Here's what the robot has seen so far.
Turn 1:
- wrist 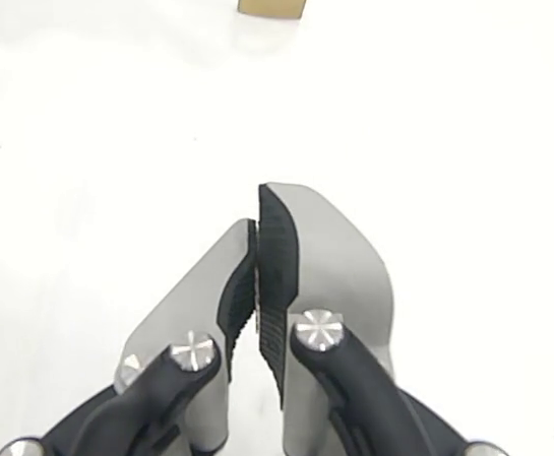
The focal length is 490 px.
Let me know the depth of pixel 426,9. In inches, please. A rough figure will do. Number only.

14

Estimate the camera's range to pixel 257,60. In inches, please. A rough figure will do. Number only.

12

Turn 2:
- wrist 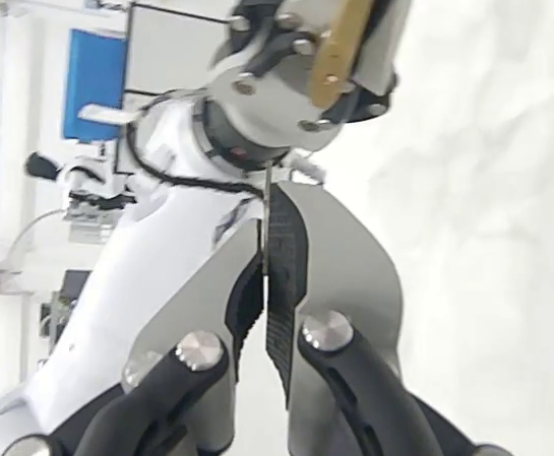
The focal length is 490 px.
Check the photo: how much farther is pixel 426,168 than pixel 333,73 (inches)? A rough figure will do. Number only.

10

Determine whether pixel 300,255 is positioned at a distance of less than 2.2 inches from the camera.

nope

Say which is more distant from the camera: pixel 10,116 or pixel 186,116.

pixel 10,116

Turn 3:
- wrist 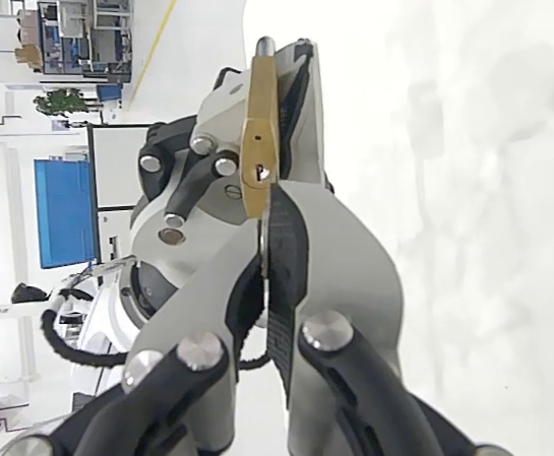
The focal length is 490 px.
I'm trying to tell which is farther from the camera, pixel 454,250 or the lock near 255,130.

pixel 454,250

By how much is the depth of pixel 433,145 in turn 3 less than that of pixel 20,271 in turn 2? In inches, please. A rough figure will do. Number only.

225

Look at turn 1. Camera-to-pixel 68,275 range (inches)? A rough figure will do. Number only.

8

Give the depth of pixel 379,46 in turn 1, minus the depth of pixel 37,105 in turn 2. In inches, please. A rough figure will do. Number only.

-213

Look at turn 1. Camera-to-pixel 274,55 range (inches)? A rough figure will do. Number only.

12

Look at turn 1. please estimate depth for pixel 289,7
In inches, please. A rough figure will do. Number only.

13

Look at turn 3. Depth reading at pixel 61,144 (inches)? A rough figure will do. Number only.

227

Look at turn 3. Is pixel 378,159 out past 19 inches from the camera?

nope

